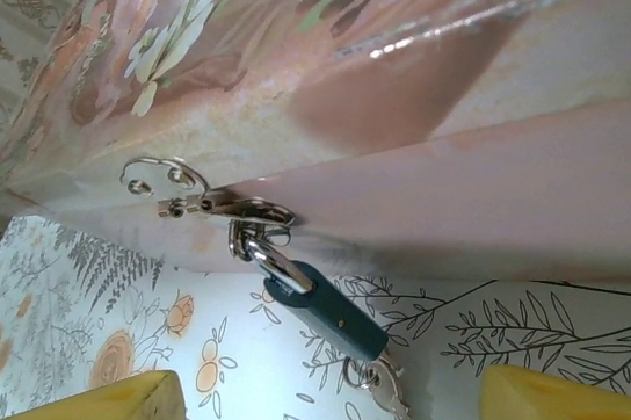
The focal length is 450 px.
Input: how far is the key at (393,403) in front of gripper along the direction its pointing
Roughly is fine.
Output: 2 centimeters
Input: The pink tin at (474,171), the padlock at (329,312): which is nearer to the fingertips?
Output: the padlock
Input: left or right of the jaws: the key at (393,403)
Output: right
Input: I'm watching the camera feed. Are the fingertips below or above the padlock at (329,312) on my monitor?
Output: below
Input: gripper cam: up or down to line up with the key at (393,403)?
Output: down
